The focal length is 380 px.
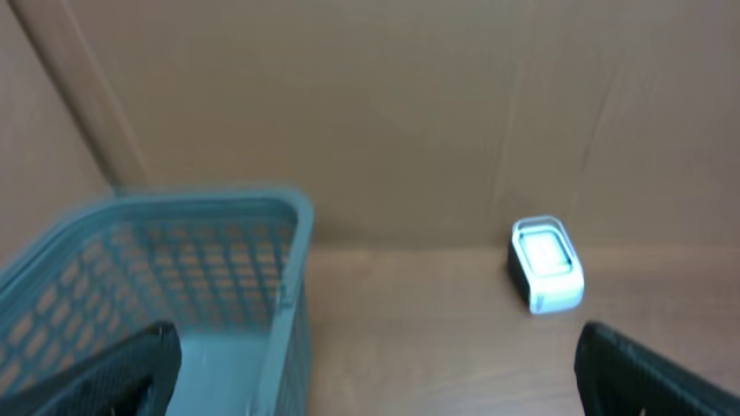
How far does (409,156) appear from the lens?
0.575 metres

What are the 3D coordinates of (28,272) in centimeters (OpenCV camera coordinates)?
(-31.4, 5.7, 33.9)

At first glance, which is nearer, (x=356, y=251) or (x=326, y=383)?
(x=326, y=383)

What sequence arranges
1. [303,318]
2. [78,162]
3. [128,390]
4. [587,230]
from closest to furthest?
[128,390], [303,318], [78,162], [587,230]

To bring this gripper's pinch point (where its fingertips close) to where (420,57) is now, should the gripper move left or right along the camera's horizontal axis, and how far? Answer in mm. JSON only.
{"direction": "right", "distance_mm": 61}

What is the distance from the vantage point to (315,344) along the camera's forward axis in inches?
21.86

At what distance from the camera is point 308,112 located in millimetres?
531

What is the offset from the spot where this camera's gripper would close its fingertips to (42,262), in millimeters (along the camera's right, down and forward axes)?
(-312, 17, 257)

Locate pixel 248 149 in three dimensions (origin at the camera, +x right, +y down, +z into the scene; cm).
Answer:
(-19.1, -9.2, 57.5)

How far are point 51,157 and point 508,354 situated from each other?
0.695 m

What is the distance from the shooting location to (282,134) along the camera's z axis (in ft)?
1.825

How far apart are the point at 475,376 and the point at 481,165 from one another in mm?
305

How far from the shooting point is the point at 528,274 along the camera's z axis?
55.6 cm

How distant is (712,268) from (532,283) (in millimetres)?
332

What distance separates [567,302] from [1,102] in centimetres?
79.3

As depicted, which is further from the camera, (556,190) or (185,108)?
(556,190)

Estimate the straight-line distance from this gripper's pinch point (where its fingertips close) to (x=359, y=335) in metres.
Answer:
0.492

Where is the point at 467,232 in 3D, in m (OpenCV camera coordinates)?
(0.169, 0.042, 0.669)

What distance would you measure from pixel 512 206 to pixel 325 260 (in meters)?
0.336

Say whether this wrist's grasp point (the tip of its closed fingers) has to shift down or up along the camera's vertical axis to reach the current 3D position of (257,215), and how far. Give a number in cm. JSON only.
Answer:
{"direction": "up", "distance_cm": 2.7}

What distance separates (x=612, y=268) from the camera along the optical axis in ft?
2.037

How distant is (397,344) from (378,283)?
111 millimetres

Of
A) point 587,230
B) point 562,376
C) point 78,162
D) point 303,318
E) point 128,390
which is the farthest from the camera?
point 587,230

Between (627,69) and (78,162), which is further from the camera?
(78,162)

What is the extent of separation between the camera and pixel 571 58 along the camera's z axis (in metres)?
0.474

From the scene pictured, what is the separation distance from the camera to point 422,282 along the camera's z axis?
0.623 m

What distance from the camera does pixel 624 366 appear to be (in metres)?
0.073
